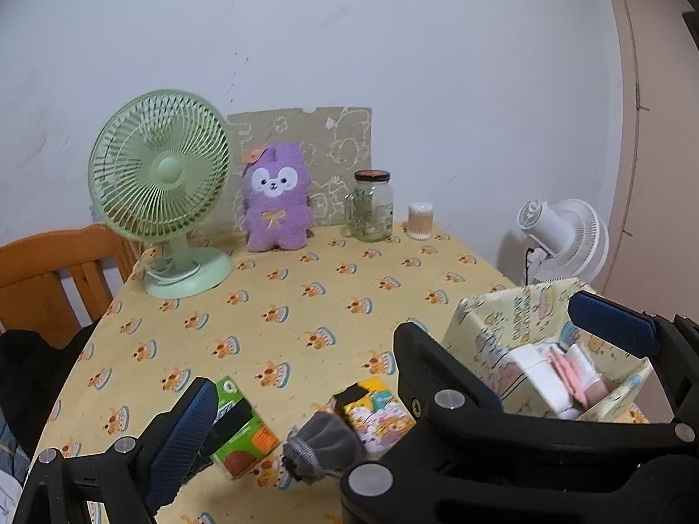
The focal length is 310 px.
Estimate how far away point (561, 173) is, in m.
0.748
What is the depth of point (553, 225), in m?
0.625
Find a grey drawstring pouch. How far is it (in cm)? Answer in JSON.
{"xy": [320, 449], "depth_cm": 21.1}
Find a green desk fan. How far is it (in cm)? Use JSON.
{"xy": [158, 168], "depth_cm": 32.5}
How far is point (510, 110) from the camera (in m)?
0.628
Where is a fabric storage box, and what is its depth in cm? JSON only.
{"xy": [535, 317], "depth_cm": 28.9}
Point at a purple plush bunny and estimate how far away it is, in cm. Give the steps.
Position in the image: (276, 181)
Endpoints: (244, 198), (307, 195)
Apparent size = √((307 - 244)² + (198 - 195)²) = 63 px
True size ≈ 12.5 cm
Distance from the camera = focal length · true size / apparent size = 310 · 12.5 / 63 = 61.5 cm
